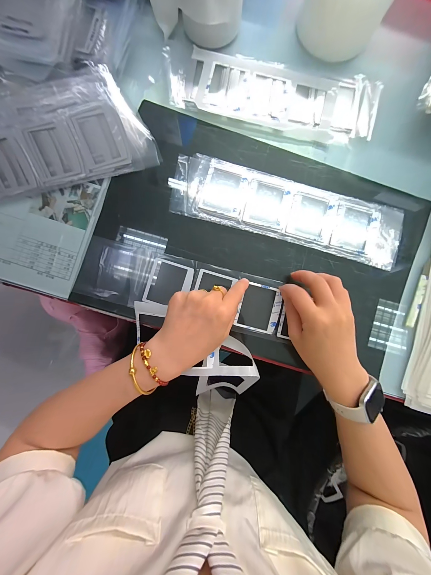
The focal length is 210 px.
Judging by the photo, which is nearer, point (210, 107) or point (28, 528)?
point (28, 528)

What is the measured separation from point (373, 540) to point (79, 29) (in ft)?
2.35

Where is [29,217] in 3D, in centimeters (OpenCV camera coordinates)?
(-27.4, -10.3, 31.1)

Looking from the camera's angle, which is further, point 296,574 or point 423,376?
point 423,376

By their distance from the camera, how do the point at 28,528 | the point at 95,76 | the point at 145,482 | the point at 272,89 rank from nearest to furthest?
the point at 28,528
the point at 145,482
the point at 95,76
the point at 272,89

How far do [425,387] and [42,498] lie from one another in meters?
0.47

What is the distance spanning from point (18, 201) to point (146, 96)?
24.6 cm

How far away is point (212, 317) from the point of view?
0.23m

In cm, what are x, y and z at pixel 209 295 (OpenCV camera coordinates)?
(-0.7, 0.9, 24.4)

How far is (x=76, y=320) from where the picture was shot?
489 mm

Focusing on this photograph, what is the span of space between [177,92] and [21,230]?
31.0cm

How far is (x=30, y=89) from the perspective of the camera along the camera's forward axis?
0.923ft

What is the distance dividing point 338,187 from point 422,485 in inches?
37.68

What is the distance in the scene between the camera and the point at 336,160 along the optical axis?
32.1 cm

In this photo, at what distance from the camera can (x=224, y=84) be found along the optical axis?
1.039 ft

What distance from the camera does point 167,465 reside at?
0.26 m

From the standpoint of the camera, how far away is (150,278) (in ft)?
1.01

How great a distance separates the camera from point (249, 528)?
0.696ft

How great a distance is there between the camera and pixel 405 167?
325 mm

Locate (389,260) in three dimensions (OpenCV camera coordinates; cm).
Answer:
(25.2, -3.9, 30.6)

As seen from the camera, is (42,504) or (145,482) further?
(145,482)

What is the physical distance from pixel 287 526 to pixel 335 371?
16.5 centimetres

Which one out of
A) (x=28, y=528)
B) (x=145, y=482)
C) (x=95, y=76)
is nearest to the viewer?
(x=28, y=528)
